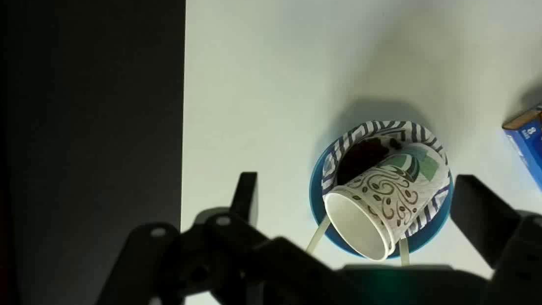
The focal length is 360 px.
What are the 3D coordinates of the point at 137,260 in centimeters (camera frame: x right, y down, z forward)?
(-3.5, 2.8, 9.6)

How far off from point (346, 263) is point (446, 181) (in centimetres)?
20.7

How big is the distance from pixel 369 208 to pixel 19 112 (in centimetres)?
82.6

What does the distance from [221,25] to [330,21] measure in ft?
0.491

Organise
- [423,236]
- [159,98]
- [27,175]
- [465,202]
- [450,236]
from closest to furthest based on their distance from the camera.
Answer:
[465,202] < [423,236] < [450,236] < [159,98] < [27,175]

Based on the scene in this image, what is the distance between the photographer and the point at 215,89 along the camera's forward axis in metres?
0.520

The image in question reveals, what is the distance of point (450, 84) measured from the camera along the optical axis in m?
0.471

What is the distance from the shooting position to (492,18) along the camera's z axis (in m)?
0.449

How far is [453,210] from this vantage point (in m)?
0.156

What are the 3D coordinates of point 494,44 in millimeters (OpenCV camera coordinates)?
(289, -140, 455)

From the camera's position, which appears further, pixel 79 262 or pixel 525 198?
pixel 79 262

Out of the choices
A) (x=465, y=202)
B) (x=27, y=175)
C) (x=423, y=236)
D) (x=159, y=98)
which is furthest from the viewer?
(x=27, y=175)

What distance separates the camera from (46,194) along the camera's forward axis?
0.861m

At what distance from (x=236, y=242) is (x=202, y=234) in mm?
15

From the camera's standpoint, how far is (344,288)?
0.250 feet

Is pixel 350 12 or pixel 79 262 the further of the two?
pixel 79 262

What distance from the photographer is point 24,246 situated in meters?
0.902

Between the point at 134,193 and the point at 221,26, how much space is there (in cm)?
47.3

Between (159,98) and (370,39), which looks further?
(159,98)

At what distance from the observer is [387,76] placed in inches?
18.90

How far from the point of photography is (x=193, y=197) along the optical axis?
561 mm

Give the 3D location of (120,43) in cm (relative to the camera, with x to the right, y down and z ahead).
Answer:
(-30.8, -22.4, 75.1)

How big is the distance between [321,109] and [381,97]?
0.083m
